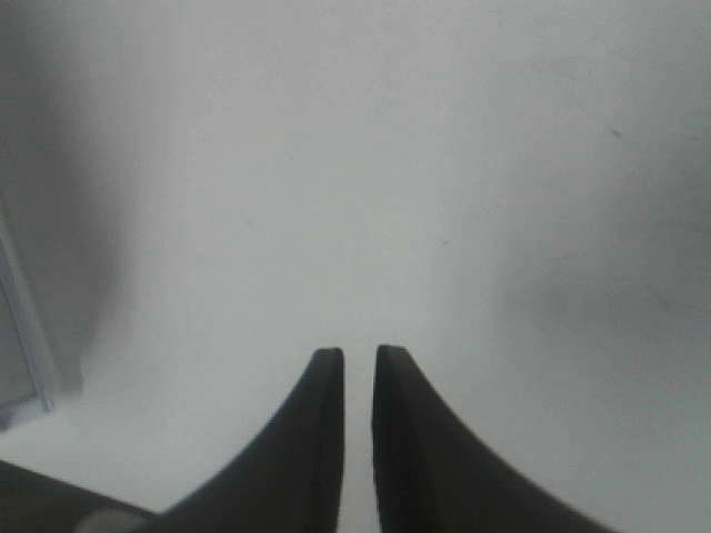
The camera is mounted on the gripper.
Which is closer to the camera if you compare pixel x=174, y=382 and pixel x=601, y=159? pixel x=601, y=159
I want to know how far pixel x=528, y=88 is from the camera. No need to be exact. 0.21 m
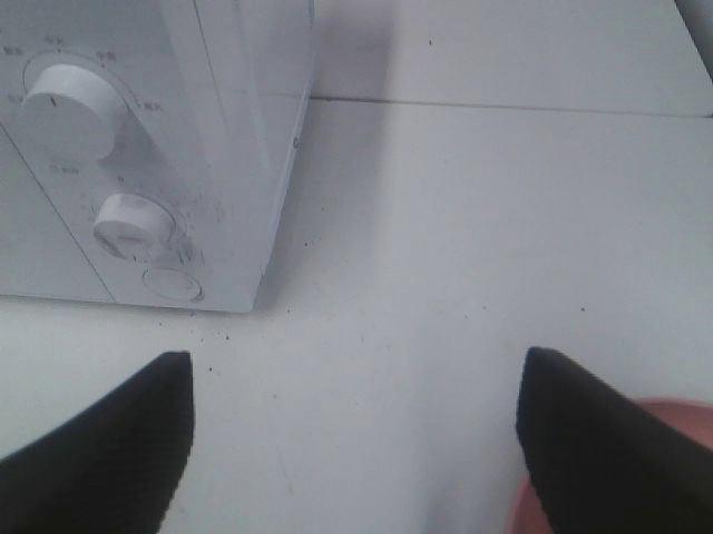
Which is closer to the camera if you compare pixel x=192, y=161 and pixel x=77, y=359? pixel x=192, y=161
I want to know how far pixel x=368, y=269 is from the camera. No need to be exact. 0.41 m
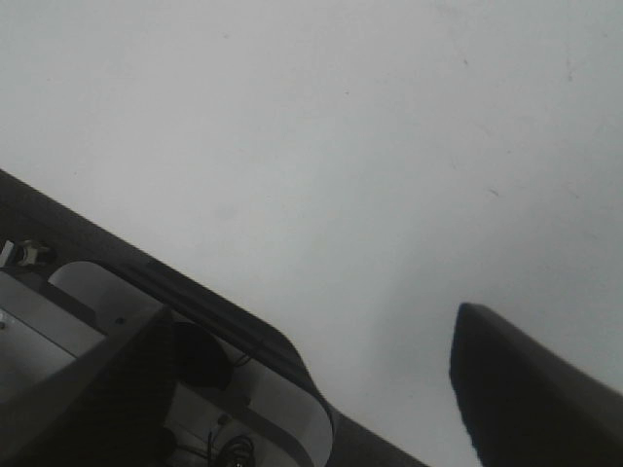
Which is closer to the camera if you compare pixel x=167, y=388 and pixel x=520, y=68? pixel x=167, y=388
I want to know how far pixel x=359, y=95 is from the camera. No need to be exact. 0.31 m
